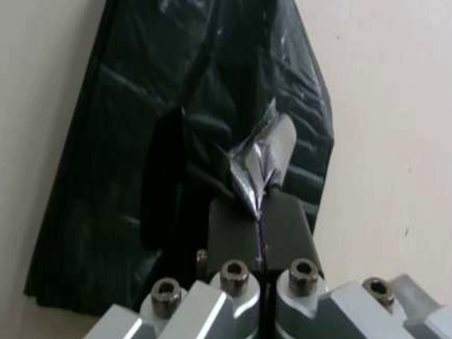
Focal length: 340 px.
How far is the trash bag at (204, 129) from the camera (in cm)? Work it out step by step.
Actual size ~ 29.8 cm
Opposite edges: (79, 94), (327, 164)
Size in pixels = sqrt((327 - 79)**2 + (164 - 94)**2) = 258 px
Distance from the camera = focal length * actual size / size in pixels = 340 * 29.8 / 258 = 39.3 cm
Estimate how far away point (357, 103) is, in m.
0.52
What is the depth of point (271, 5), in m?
0.40
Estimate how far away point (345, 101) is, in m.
0.51
